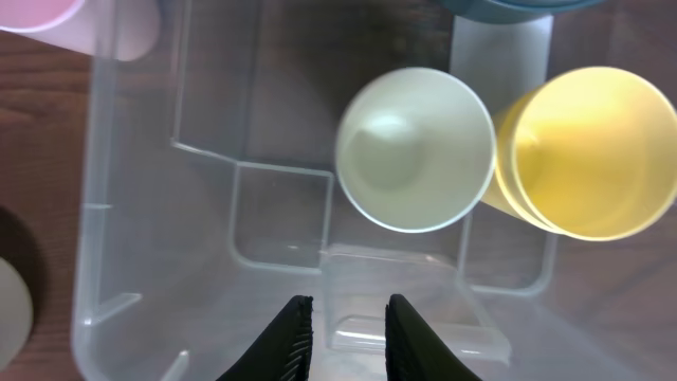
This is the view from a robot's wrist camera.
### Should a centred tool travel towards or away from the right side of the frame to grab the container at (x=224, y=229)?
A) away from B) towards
A

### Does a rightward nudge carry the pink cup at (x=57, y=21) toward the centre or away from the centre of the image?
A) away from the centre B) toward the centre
B

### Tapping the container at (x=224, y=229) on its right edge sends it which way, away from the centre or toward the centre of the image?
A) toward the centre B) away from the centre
B

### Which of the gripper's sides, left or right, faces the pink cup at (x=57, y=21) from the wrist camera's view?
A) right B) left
B

